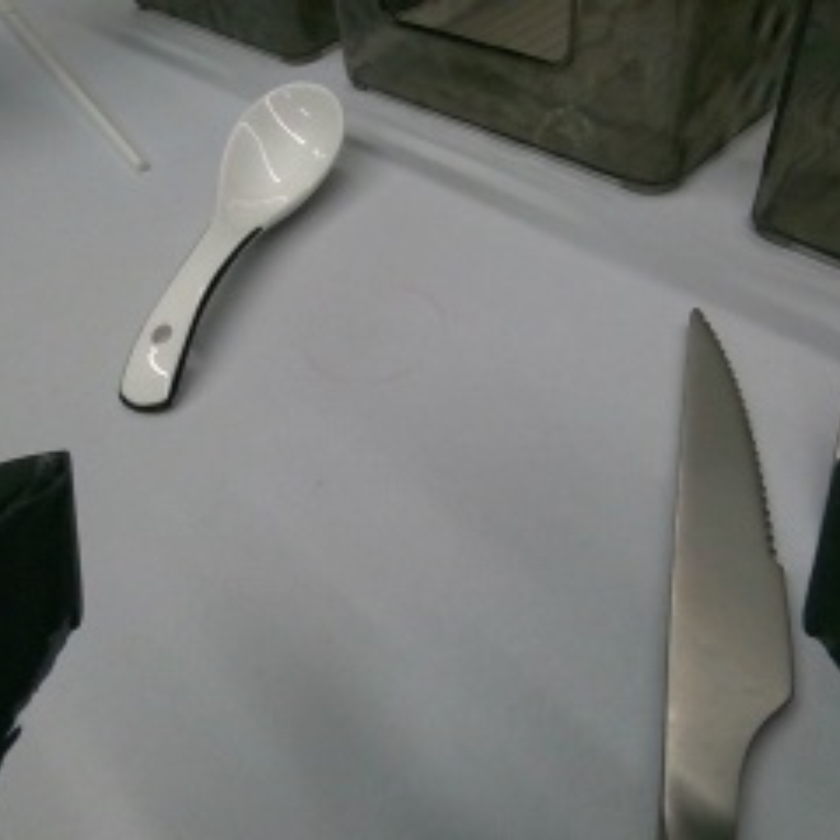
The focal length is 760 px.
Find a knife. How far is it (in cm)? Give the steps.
Position in the image: (726, 610)
Endpoints: (675, 575), (783, 580)
Apparent span = sqrt((783 - 675)^2 + (580 - 575)^2) = 108 px
Physical span ≈ 1.9 cm
Depth = focal length * physical span / apparent span = 760 * 1.9 / 108 = 13.4 cm
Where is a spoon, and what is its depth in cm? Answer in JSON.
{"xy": [285, 145], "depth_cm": 25.5}
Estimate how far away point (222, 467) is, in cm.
18.7
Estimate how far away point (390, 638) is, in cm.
15.0
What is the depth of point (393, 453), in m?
0.181
